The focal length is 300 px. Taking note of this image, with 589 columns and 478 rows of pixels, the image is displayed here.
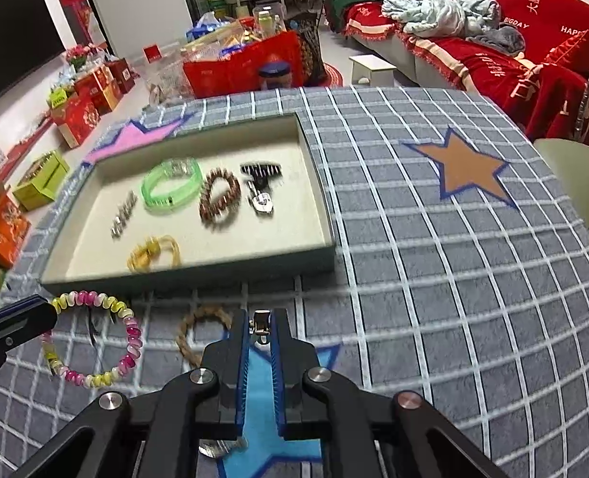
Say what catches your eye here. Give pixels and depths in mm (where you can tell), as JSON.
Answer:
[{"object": "grey checked desk", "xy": [457, 277], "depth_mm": 220}, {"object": "green bangle", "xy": [172, 180]}, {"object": "blue star", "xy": [265, 416], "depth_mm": 169}, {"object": "pink-and-yellow bead bracelet", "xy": [92, 340]}, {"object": "small cream clip", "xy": [262, 325]}, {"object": "tray", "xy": [188, 275], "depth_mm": 219}]

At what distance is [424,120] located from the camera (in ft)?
1.239

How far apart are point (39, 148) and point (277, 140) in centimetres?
209.6

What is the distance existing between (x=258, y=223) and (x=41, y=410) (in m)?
0.282

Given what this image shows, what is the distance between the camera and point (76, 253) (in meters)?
0.275

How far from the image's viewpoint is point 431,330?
0.196 meters

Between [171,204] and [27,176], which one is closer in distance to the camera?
[171,204]

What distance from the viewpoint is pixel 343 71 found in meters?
1.894

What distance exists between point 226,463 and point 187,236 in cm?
20.3

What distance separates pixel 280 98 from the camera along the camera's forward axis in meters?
0.448

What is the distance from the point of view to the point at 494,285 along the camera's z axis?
0.211 m

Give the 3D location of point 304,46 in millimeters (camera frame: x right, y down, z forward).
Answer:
(50, -617, 803)

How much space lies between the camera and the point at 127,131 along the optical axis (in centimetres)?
45.1

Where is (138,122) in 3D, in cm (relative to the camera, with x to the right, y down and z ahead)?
(-28.5, -22.2, 46.4)

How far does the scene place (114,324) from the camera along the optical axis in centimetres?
21.7

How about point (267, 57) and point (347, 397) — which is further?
point (267, 57)

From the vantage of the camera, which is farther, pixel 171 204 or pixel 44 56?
pixel 44 56

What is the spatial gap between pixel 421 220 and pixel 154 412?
0.866 feet
